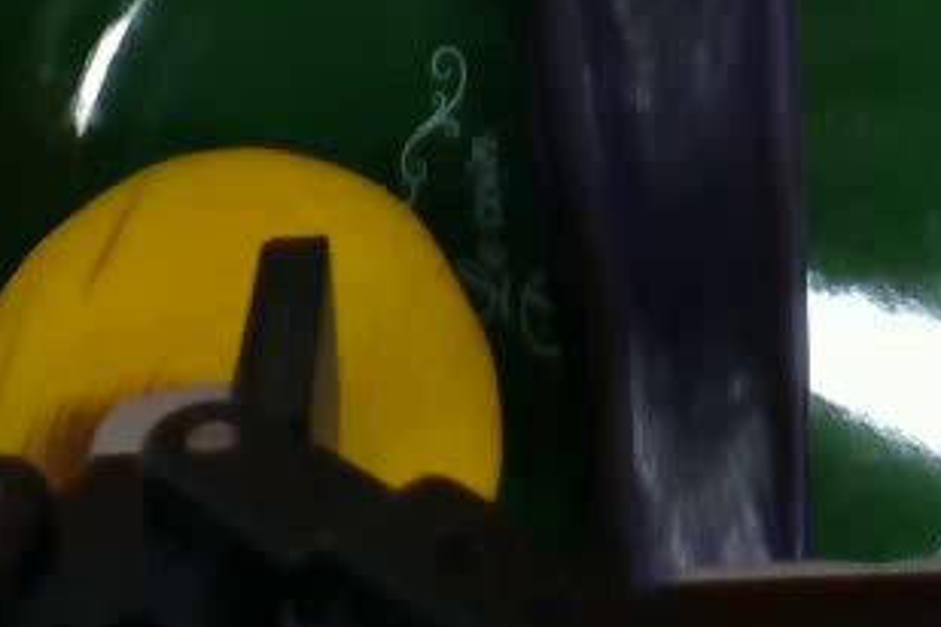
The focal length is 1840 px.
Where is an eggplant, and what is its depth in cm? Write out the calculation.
Location: (665, 126)
Edge pixels: (543, 131), (797, 106)
Size in the image = sqrt((797 - 543)^2 + (131 - 106)^2) = 255 px
Real size: about 3.5 cm
Distance from the camera = focal length * real size / size in the image = 1840 * 3.5 / 255 = 25.3 cm
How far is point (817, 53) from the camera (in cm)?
28.9
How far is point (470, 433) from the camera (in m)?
0.238
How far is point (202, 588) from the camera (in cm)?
12.6
